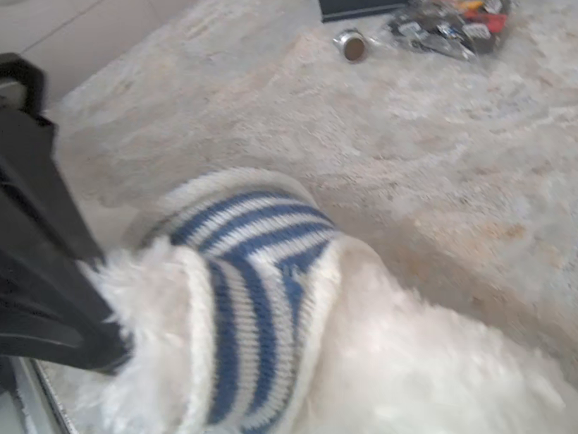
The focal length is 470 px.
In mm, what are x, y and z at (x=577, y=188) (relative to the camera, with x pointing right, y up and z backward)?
(219, 20, -345)

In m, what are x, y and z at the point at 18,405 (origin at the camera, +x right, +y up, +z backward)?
(-0.209, -0.136, -0.392)

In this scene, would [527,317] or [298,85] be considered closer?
[527,317]

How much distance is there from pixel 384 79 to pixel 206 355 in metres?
0.402

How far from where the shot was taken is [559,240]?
32.7cm

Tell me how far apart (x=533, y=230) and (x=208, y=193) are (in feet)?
0.831

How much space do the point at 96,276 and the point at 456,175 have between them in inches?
12.36

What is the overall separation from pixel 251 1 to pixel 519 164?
43.7cm

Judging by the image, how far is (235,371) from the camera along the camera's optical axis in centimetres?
14.3

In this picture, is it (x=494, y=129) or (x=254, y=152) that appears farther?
(x=254, y=152)

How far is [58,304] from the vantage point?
0.138 meters

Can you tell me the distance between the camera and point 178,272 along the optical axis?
0.147 metres

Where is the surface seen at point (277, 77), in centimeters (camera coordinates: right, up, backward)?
(-1.2, 14.6, -53.6)

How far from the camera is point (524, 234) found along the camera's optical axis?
1.108 ft

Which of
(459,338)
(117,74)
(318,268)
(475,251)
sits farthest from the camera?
(117,74)

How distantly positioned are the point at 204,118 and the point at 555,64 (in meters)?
0.357

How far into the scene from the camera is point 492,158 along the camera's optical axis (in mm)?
384

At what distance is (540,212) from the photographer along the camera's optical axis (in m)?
0.344

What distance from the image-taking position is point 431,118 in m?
0.430

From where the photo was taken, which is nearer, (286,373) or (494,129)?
(286,373)

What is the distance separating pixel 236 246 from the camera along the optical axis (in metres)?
0.176

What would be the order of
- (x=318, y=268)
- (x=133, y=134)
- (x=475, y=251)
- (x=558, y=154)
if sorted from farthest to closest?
(x=133, y=134) → (x=558, y=154) → (x=475, y=251) → (x=318, y=268)

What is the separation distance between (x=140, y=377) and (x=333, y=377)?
6.1 centimetres
